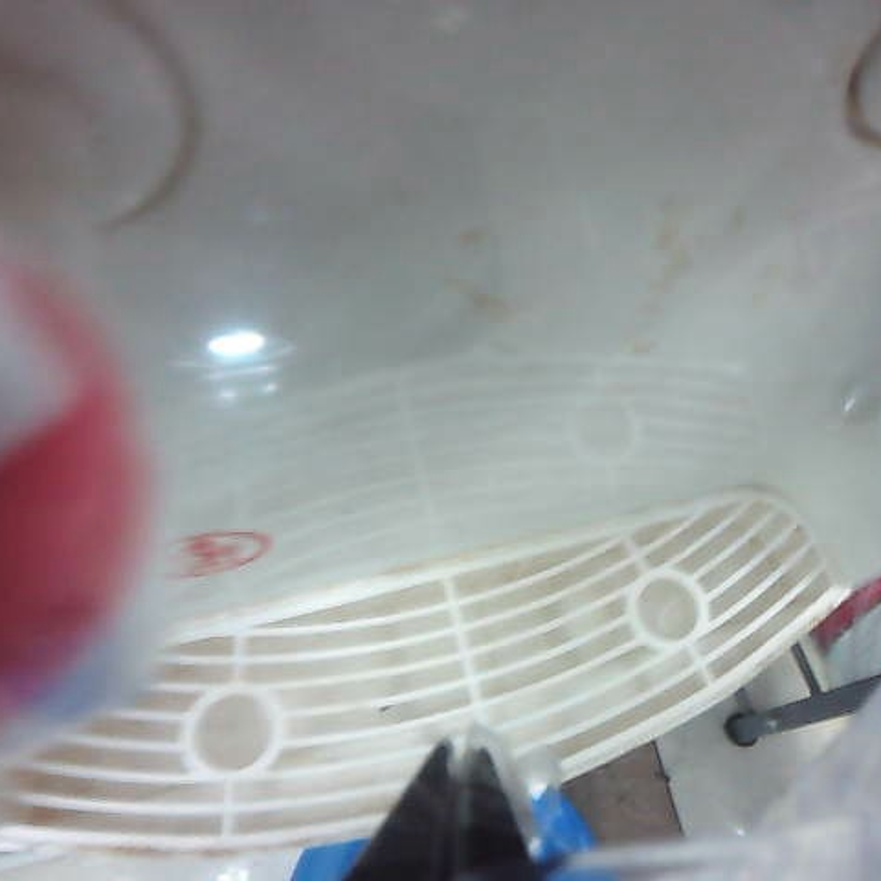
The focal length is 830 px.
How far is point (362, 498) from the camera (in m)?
0.18
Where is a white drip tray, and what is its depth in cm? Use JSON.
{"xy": [483, 626], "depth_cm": 23.5}
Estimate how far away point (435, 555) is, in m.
0.23
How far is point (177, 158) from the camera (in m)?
0.08
